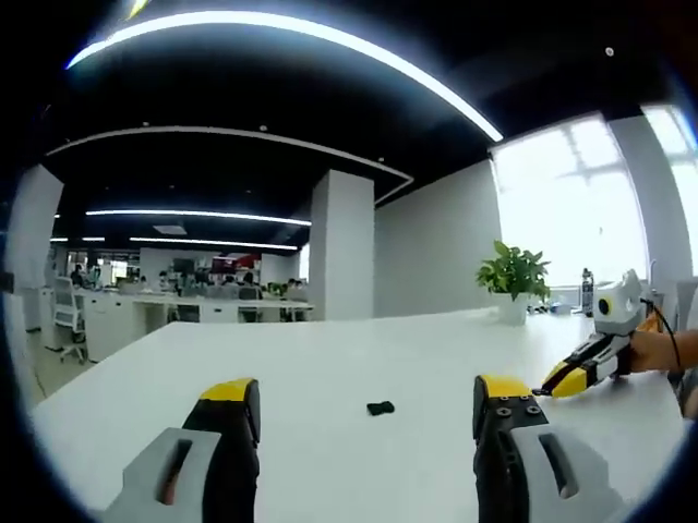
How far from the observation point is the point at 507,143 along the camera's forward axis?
2037 millimetres

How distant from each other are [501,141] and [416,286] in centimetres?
239.9

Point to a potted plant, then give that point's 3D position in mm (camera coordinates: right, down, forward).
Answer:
[513, 282], at (663, 36, 832)

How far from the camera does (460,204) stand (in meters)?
2.75

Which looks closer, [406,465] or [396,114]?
[406,465]

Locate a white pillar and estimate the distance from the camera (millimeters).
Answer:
(341, 245), 2996 millimeters

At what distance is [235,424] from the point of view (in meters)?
0.06

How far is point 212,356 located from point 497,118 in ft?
9.81

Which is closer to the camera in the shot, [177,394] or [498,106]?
[177,394]

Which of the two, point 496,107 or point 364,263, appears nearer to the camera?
point 496,107

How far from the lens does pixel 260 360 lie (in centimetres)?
39.8

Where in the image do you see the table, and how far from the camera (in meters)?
(327,360), 0.431 meters

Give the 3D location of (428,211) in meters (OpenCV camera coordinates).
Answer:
(1.042, -0.934, 3.269)

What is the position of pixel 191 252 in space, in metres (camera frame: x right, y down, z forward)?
(-4.092, -0.540, 4.572)

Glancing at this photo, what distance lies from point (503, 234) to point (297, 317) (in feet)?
9.16

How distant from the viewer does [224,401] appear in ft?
0.24

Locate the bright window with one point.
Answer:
(562, 219)

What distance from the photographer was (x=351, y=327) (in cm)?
84.0

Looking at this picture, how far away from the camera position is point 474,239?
2553 millimetres

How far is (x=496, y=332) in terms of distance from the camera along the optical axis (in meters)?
0.62

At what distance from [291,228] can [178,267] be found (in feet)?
8.74
